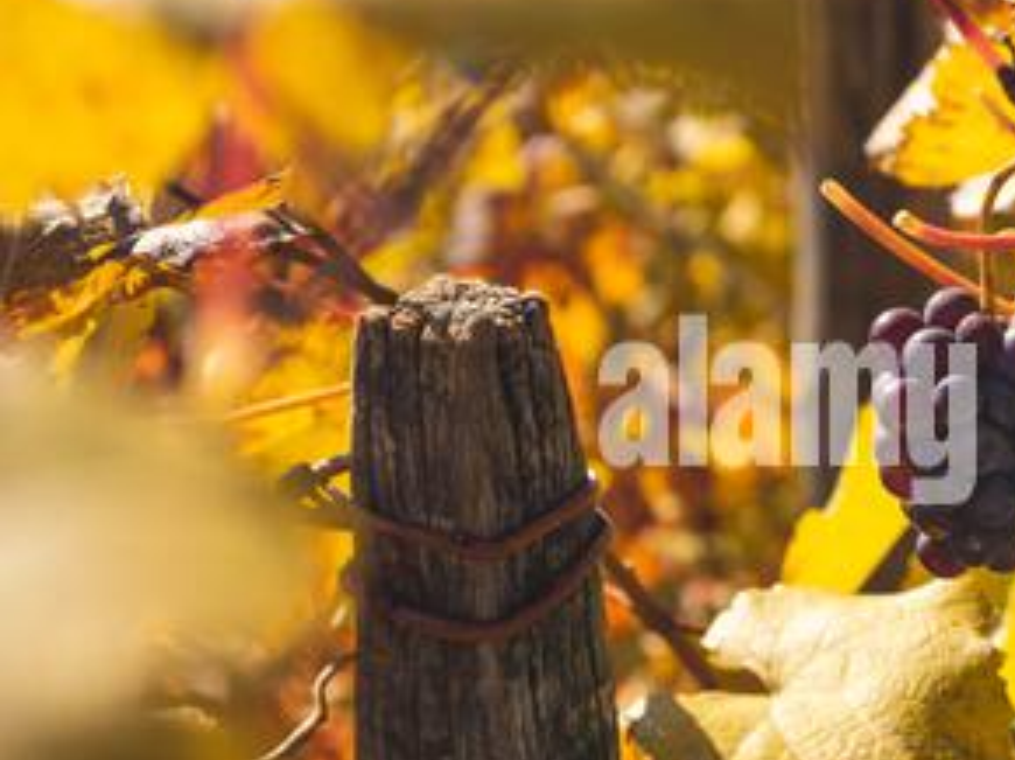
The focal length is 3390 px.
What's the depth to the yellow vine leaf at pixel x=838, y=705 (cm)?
Its depth is about 118.4 cm.
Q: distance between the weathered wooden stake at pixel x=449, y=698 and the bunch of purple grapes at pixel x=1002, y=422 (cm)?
About 20.8 cm, straight-line.
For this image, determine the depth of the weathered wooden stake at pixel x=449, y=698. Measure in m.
Estimated at 1.058 m.
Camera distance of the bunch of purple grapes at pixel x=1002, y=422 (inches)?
It's roughly 44.3 in from the lens.
